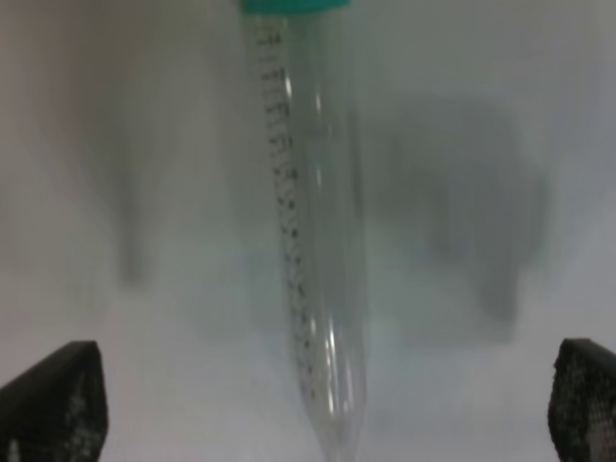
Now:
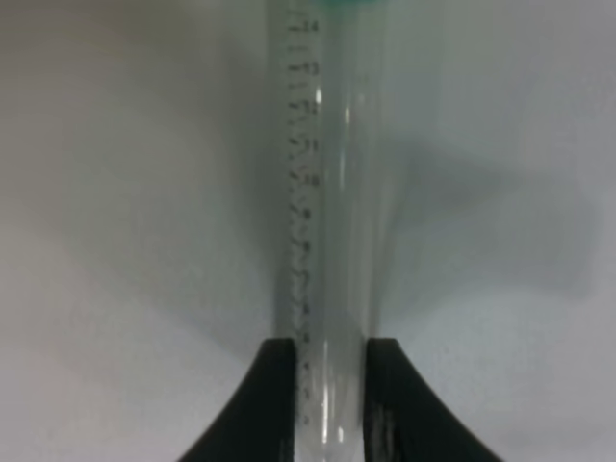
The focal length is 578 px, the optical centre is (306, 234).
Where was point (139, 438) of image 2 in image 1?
[170, 411]
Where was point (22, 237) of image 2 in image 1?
[59, 232]
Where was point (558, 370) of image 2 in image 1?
[551, 331]
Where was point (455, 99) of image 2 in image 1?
[440, 87]
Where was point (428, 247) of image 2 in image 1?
[424, 224]
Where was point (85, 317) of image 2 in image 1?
[117, 302]
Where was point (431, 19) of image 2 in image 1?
[413, 17]
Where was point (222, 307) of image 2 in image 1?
[240, 287]
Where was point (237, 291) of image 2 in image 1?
[252, 272]
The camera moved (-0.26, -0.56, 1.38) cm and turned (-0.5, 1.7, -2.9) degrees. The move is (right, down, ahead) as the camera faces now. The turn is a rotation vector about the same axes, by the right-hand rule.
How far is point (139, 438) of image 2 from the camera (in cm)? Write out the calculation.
Same point in image 1: (170, 411)
Lens distortion: small
With the camera's turn undone = (170, 411) rotated by (0.5, -1.7, 2.9) degrees = (143, 399)
Disparity in y = 399 - 438 = -39 px
Pixels from centre = 399 - 234 = 165 px
Depth = (focal length · move down - pixels from centre · move ahead) / disparity = (578 · (-0.56) - 165 · 1.38) / (-39) = (-323.68 - 227.7) / (-39) = -551.38 / (-39) = 14.1 cm
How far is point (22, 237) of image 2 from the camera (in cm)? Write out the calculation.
Same point in image 1: (59, 232)
Lens distortion: small
With the camera's turn undone = (59, 232) rotated by (0.5, -1.7, 2.9) degrees = (39, 214)
Disparity in y = 214 - 237 = -23 px
Pixels from centre = 214 - 234 = -20 px
Depth = (focal length · move down - pixels from centre · move ahead) / disparity = (578 · (-0.56) - (-20) · 1.38) / (-23) = (-323.68 - (-27.6)) / (-23) = -296.08 / (-23) = 12.9 cm
